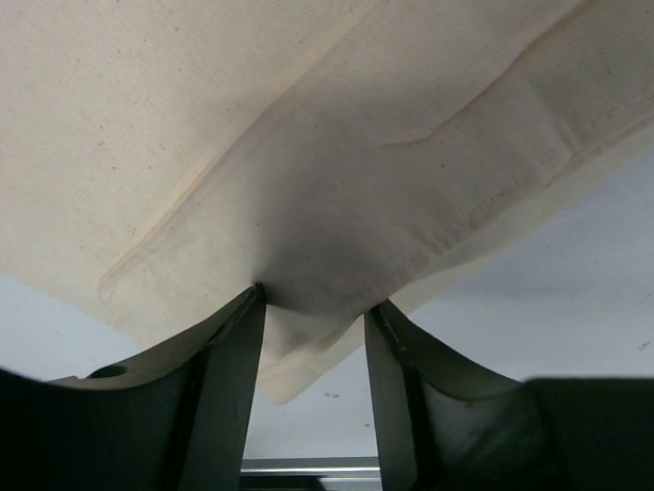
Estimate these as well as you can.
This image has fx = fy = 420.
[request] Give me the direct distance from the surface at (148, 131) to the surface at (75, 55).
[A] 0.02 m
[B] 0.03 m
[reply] B
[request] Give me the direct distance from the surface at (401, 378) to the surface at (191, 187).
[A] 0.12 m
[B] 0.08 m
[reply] A
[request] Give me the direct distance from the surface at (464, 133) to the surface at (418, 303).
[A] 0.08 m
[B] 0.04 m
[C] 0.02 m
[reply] A
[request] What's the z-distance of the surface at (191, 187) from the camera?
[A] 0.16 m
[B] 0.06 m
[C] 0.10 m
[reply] A
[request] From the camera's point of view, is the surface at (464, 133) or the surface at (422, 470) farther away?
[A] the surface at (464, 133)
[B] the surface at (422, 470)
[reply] A
